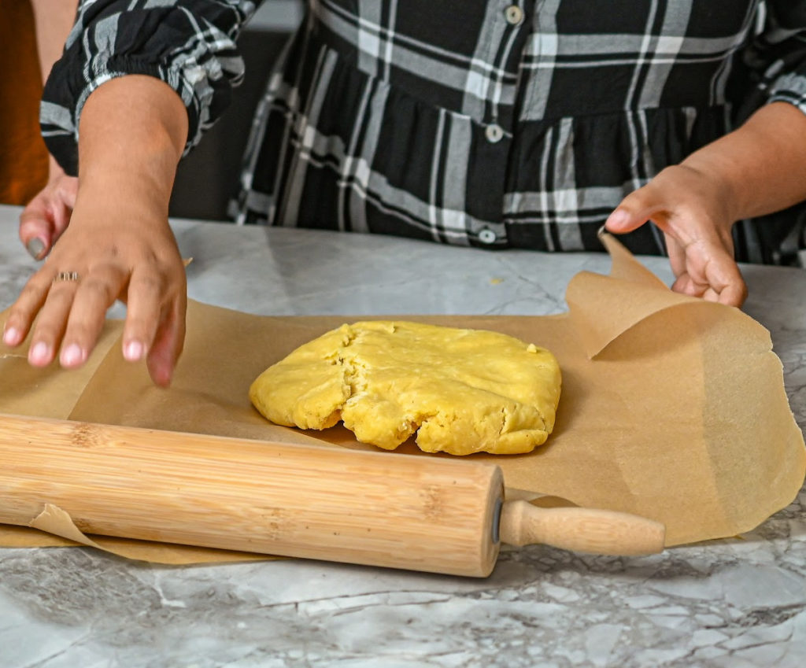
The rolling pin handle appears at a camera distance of 0.859m.
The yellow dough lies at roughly 1.025m from the camera.
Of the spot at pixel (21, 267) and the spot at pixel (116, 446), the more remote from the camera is the spot at pixel (21, 267).
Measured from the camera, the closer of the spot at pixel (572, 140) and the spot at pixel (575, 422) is the spot at pixel (575, 422).
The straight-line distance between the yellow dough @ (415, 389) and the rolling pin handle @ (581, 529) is 0.206m.
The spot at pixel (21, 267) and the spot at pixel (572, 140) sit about 0.508m from each other.
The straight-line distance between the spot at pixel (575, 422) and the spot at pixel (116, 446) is 0.338m.
